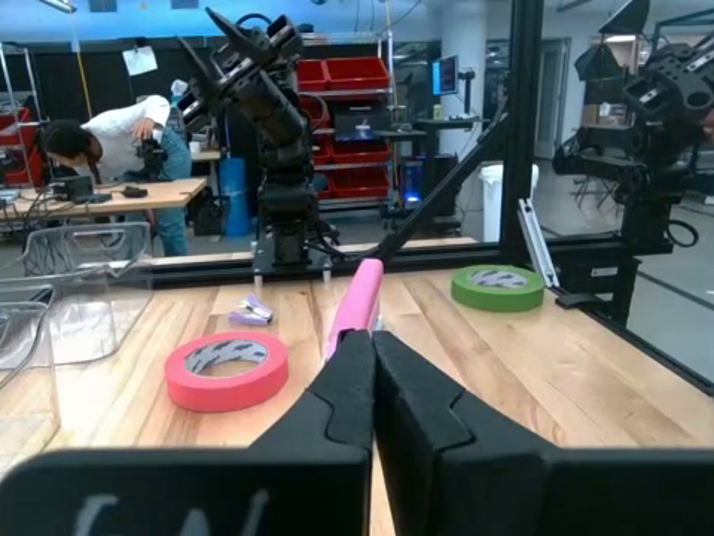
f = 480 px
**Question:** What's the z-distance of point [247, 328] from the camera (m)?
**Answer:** It's about 0.598 meters away.

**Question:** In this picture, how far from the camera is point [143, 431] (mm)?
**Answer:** 400 millimeters from the camera.

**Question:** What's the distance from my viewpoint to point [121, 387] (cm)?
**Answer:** 46.7 centimeters or so.

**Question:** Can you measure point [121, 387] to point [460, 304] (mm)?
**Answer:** Looks like 422 millimeters.

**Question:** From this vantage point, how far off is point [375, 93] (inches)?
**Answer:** Depth: 183.2 inches.

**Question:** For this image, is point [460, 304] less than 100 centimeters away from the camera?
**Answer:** yes

